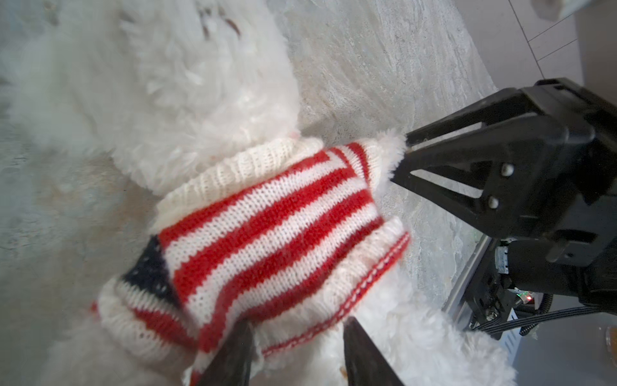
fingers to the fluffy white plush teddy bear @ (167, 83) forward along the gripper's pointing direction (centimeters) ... 2.9
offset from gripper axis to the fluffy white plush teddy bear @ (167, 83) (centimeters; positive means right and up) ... (-4.7, 9.0)
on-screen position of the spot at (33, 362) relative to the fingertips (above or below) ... below
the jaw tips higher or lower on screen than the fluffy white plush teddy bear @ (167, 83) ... lower
